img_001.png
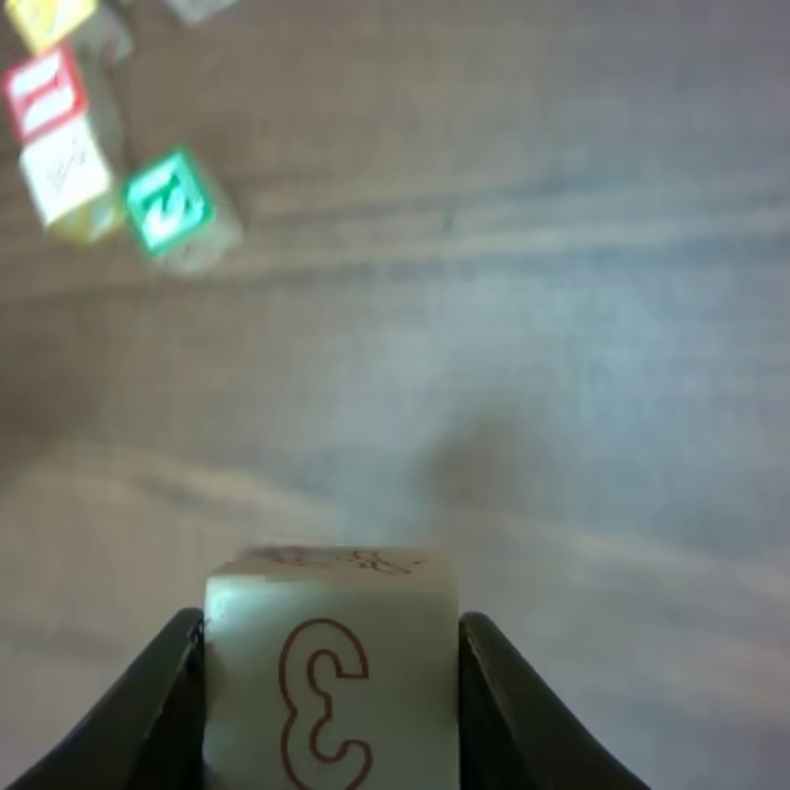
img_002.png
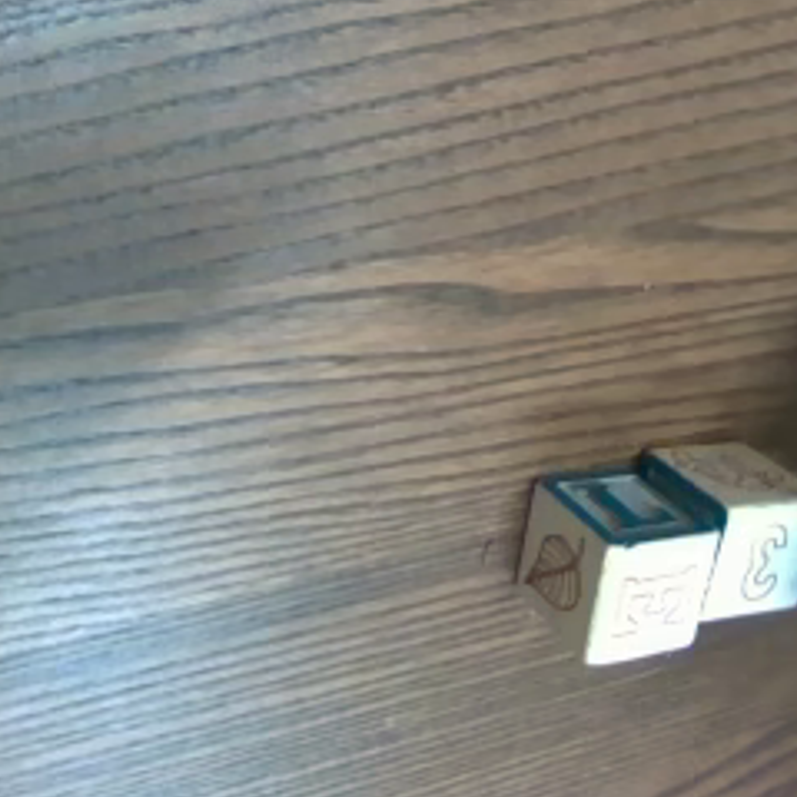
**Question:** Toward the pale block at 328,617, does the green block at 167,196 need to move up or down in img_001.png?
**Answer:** down

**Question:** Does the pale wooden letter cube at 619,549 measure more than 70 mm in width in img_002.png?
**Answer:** no

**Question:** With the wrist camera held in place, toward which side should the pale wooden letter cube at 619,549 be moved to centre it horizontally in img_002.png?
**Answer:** left

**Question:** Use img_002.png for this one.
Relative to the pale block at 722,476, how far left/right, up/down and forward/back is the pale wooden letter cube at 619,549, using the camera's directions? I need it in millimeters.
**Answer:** 33 mm to the left, 9 mm down, 28 mm back

